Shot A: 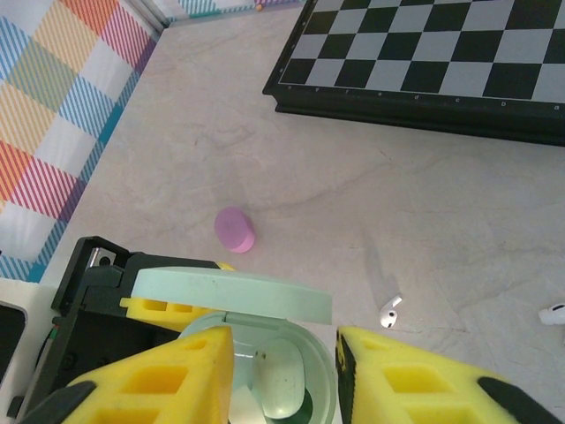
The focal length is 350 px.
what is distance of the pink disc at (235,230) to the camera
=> 0.416 metres
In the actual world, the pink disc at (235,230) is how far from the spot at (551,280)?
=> 0.310 metres
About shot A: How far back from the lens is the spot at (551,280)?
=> 0.289 metres
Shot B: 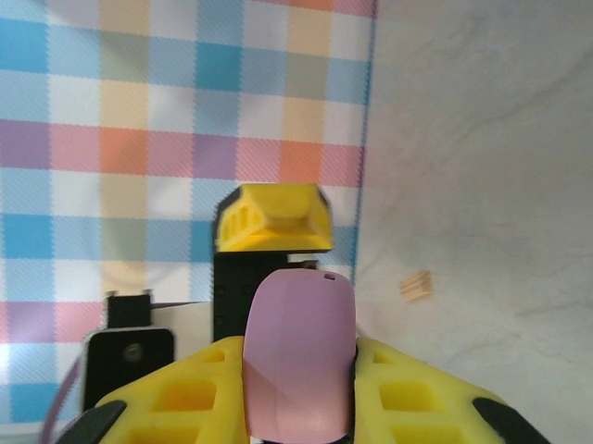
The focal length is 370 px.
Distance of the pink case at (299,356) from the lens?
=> 0.076 metres
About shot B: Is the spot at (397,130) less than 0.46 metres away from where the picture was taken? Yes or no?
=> no
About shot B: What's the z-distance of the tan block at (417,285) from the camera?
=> 0.488 metres
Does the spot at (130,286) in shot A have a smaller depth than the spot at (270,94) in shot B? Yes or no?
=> yes
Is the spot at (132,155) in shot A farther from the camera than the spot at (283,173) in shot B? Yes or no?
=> no
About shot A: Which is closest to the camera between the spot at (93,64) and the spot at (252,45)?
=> the spot at (252,45)
